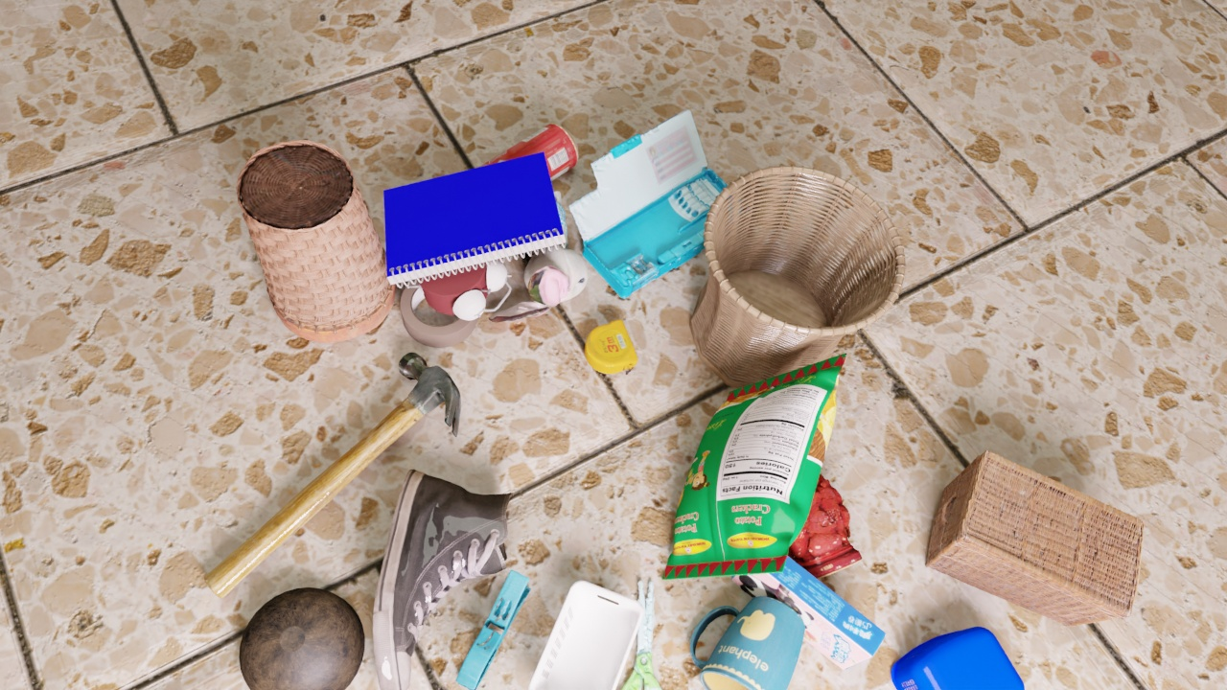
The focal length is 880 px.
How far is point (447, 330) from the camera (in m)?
1.073
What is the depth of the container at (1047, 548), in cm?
97.5
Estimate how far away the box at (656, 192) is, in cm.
117.5
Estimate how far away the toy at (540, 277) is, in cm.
112.1
